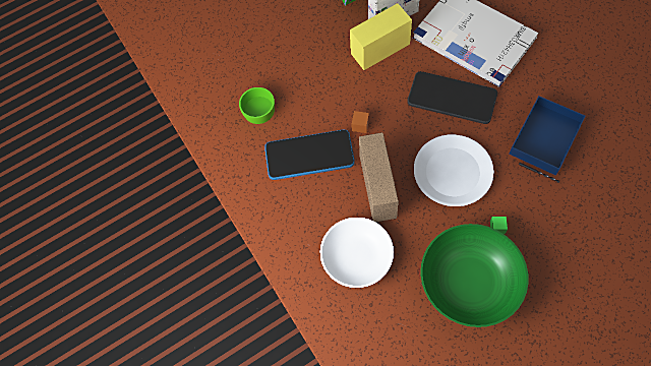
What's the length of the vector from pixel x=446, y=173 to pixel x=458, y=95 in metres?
0.151
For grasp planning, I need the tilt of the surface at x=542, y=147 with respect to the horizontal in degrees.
0
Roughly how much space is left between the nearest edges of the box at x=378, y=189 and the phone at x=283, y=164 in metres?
0.010
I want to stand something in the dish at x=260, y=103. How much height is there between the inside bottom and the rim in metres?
0.024
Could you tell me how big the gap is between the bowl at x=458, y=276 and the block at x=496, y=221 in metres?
0.016
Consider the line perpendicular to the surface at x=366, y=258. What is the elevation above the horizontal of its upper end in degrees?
90
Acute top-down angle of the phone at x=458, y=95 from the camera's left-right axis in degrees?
18
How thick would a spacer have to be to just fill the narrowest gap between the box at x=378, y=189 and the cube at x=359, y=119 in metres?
0.043
